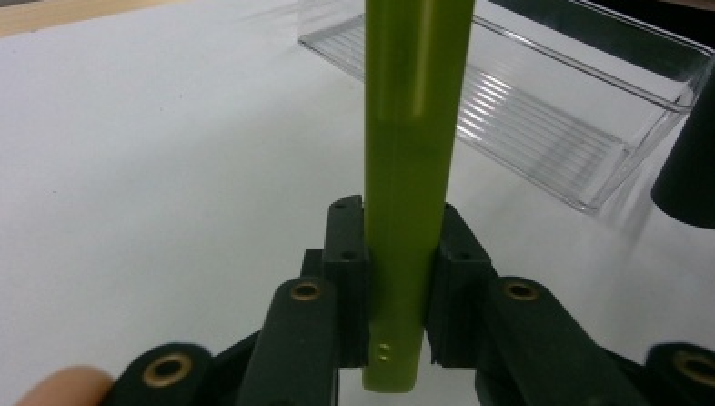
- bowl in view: No.
- the surface at (388, 206)-the tray at (533, 101) closer to camera: The surface at (388, 206).
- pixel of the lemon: Not in this picture.
- the surface at (22, 237) depth estimate: 16.9 cm.
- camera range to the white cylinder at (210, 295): White cylinder not visible.
